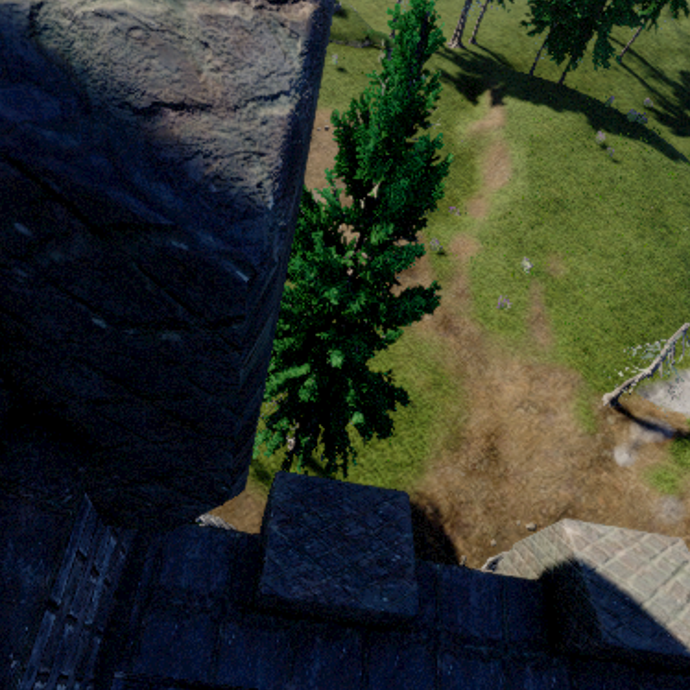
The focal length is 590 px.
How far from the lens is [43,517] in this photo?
1.44 metres

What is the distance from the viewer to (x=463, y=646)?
5.72 metres

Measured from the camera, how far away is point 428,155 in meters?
9.10

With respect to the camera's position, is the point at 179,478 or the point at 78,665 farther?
the point at 78,665

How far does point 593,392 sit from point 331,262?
15992mm

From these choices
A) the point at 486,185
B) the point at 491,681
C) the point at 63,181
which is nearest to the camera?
the point at 63,181

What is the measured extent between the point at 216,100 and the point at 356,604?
15.1 feet

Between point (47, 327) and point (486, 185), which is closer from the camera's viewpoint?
point (47, 327)

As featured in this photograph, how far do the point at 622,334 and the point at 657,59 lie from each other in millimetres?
28149

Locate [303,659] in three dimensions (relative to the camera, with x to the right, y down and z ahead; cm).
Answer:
(-39, 292, 537)

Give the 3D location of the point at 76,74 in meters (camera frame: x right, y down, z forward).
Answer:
(-0.38, -0.38, 0.83)

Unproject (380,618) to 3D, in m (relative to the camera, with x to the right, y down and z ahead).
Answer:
(0.31, 2.40, 5.11)

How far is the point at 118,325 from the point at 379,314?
10147 mm

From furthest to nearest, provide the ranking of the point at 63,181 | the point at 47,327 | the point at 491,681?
the point at 491,681 → the point at 47,327 → the point at 63,181

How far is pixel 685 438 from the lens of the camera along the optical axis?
20.8m

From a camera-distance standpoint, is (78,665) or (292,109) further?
(78,665)

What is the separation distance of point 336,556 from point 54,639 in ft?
11.3

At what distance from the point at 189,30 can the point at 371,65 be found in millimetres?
36916

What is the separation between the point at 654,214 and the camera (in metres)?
29.2

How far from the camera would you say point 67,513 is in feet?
4.95

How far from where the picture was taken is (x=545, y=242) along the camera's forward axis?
90.0 feet

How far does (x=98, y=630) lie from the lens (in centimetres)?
254

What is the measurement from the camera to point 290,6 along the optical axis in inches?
47.8
